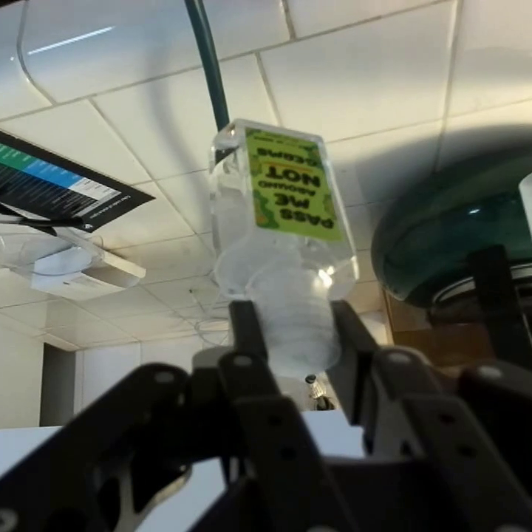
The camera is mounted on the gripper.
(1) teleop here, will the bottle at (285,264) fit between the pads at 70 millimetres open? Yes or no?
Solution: Yes
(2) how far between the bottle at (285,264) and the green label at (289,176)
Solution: ~35 millimetres
